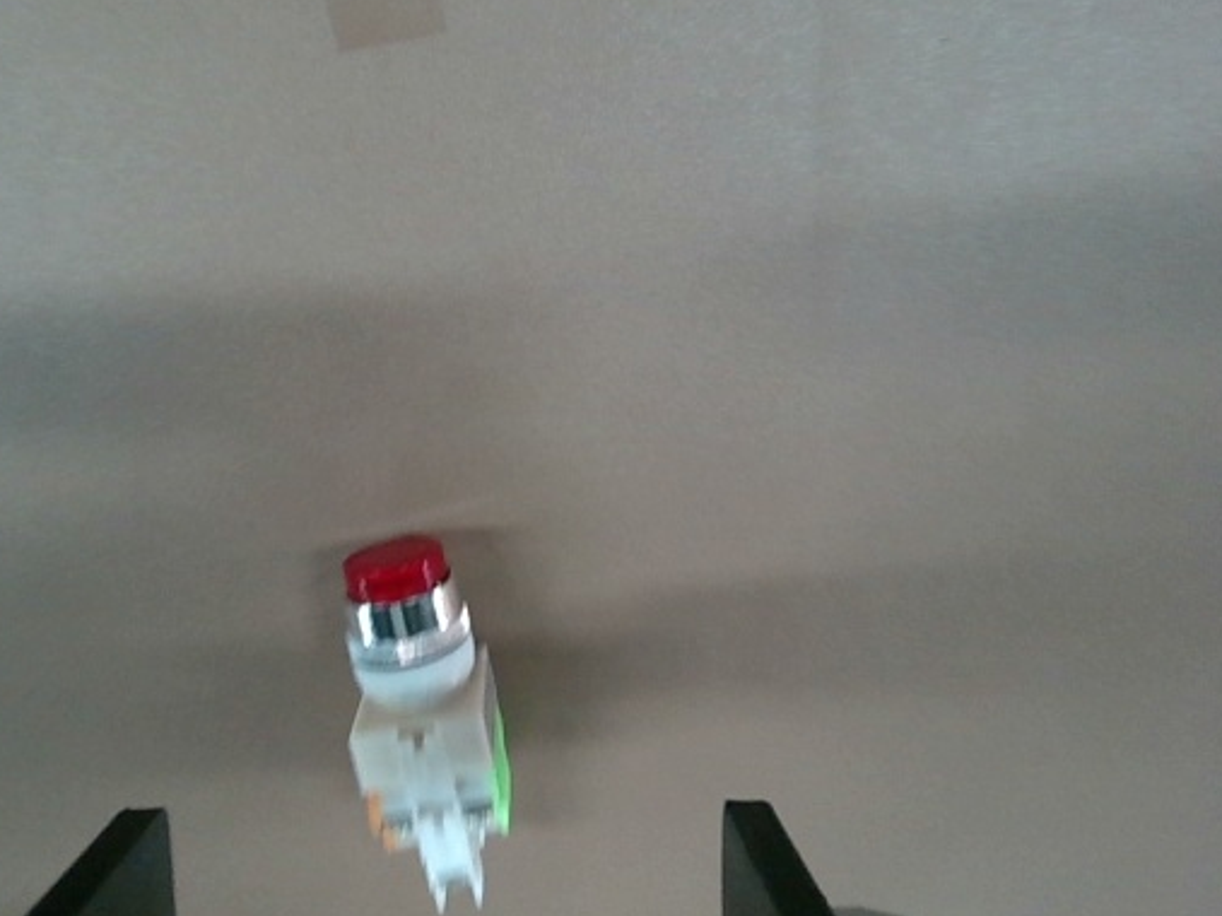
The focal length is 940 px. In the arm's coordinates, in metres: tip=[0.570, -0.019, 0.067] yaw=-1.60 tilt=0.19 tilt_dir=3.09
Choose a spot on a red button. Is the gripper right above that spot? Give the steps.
Red button: at (398, 570)
Where the gripper would land: (466, 691)
Error right in the picture ≈ -0.014 m
Error up in the picture ≈ 0.029 m
Picture right, in the arm's axes = (cos(yaw), sin(yaw)) = (cos(-1.60), sin(-1.60)) = (-0.029, -1.000)
Picture up, in the arm's axes = (-sin(yaw), cos(yaw)) = (1.000, -0.029)
Move = error right × picture right + error up × picture up = -0.014 × (-0.029, -1.000) + 0.029 × (1.000, -0.029) = (0.029, 0.013) m
Target = tip + move = (0.570, -0.019) + (0.029, 0.013) = (0.599, -0.006) m
Distance to move = √(0.029² + 0.013²) = 0.032 m
Lined up (within 0.02 m)? 0.032 ≥ 0.02, so no
